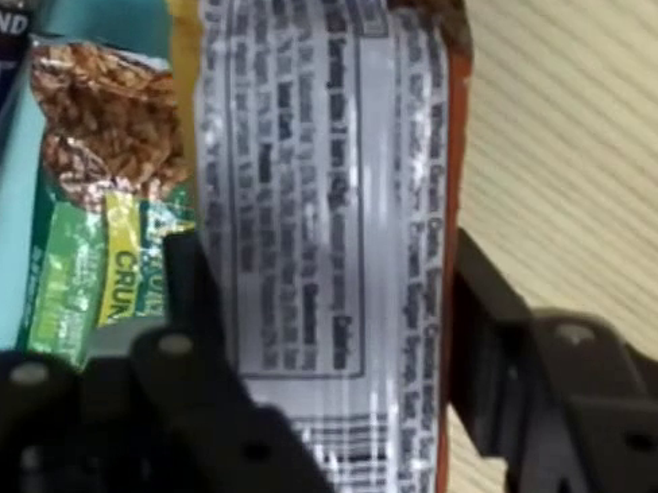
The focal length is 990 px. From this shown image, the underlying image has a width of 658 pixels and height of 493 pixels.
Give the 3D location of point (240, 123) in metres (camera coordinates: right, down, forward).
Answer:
(-0.013, -0.018, 0.141)

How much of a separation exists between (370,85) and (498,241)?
0.421ft

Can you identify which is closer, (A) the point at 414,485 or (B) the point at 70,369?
(B) the point at 70,369

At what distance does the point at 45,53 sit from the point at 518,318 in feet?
0.38

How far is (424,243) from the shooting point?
0.492 feet

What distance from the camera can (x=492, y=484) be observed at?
0.30 metres

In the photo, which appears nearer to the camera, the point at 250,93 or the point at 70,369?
the point at 70,369

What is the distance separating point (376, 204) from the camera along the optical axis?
14.7 centimetres

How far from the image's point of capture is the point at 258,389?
15.3 centimetres

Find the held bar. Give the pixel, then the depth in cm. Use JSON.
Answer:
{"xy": [325, 119], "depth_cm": 14.1}

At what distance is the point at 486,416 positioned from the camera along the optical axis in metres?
0.15

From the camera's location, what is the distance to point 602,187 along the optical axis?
0.26 metres

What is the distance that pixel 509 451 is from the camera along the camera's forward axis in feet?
0.46

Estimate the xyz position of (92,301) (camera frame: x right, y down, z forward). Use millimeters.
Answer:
(-54, 13, 222)

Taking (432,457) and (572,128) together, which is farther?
(572,128)

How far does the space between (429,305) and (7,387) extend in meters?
0.07

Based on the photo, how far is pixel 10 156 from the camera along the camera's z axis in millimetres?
238

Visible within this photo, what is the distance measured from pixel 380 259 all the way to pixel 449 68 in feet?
0.10
